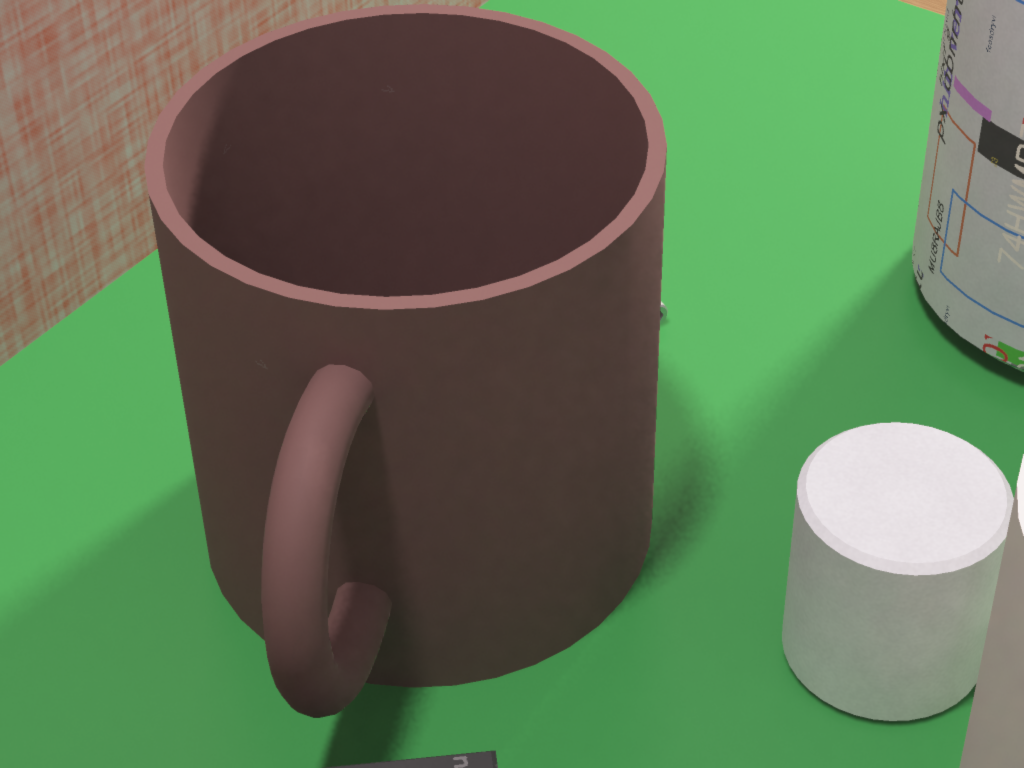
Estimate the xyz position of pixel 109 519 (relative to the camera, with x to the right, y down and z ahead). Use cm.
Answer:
(-7.8, 2.6, 40.3)

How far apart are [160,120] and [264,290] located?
5.0 cm

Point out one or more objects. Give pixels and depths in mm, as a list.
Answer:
- cylinder (893, 569): 337 mm

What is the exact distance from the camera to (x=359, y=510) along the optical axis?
34.1 centimetres

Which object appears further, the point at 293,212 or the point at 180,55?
the point at 180,55

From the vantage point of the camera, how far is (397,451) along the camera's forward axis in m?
0.33

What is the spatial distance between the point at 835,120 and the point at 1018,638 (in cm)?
26.1

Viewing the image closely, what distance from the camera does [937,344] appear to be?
1.433 ft

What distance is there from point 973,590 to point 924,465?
0.077ft

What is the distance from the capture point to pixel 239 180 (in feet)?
1.24

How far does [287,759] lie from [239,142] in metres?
0.11

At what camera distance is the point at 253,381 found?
331mm

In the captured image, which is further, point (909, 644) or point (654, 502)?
point (654, 502)

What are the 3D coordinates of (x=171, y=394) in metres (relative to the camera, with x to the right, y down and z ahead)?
(-0.070, 0.002, 0.429)

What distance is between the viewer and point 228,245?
0.38 meters

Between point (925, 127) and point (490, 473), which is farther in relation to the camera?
point (925, 127)

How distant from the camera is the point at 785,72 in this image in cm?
51.4

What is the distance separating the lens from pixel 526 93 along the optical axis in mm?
378
